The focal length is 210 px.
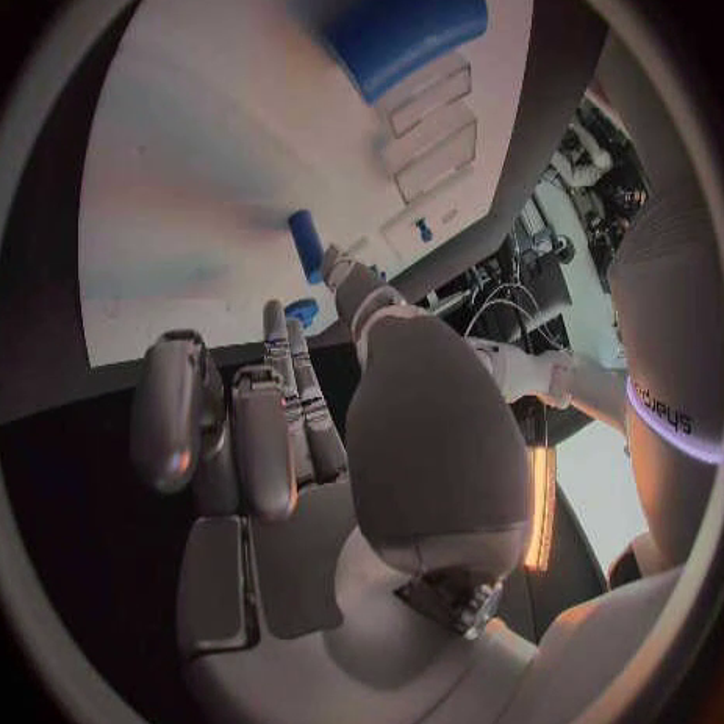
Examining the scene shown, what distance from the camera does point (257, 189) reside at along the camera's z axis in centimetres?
9.7

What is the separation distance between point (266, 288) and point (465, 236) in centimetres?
35.6

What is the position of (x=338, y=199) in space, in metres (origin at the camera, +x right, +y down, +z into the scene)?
(-0.017, -0.098, 0.139)

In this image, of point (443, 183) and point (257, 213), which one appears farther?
point (443, 183)

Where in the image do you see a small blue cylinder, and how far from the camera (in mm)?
[305,243], 118 mm

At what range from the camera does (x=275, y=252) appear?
155 mm

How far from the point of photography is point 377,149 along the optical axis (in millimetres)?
112

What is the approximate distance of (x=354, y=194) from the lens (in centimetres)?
14.3

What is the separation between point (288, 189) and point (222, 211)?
1.65 inches

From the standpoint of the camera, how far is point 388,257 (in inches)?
10.50

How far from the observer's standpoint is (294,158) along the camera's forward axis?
0.09 metres

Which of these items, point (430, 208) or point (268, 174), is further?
point (430, 208)

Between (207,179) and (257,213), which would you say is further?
(257,213)

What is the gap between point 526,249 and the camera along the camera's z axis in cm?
114.5

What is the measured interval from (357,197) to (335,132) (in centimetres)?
5.9

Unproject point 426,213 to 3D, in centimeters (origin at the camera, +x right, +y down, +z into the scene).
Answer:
(7.1, -12.9, 20.1)

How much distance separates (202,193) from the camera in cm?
7.7

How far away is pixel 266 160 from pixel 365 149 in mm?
63
